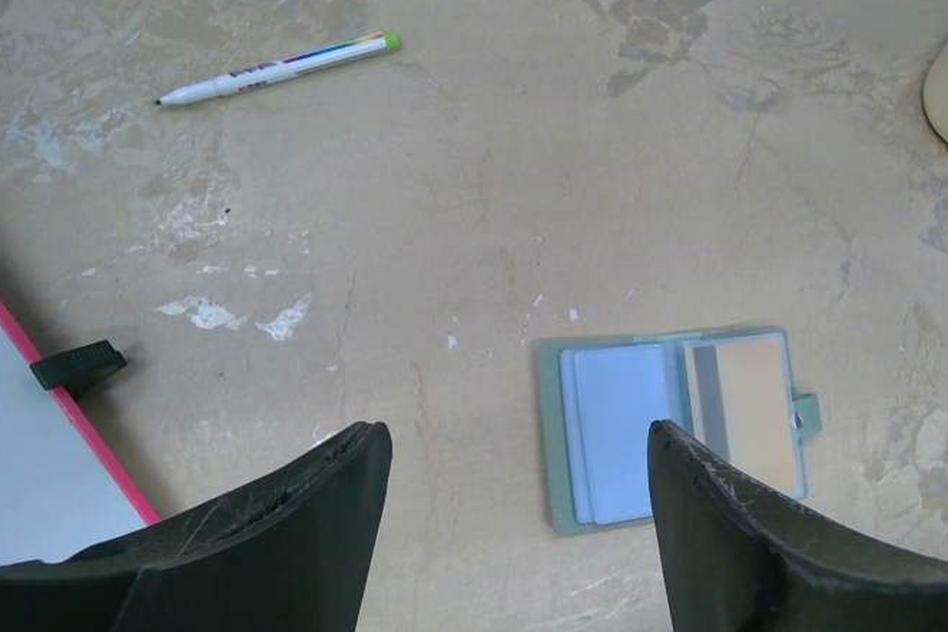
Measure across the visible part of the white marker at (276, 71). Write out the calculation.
Real size ≈ 13.3 cm
Opposite edges: (155, 104), (398, 38)
Apparent size = √((398 − 155)² + (104 − 38)²) = 252 px
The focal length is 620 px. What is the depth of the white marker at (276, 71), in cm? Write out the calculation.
Depth = focal length × real size / apparent size = 620 × 13.3 / 252 = 32.7 cm
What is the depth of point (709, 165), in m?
0.39
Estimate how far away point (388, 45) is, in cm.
34.9
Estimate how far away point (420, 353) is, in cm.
33.4
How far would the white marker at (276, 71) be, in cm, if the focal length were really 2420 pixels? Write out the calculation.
Depth = focal length × real size / apparent size = 2420 × 13.3 / 252 = 127.7 cm
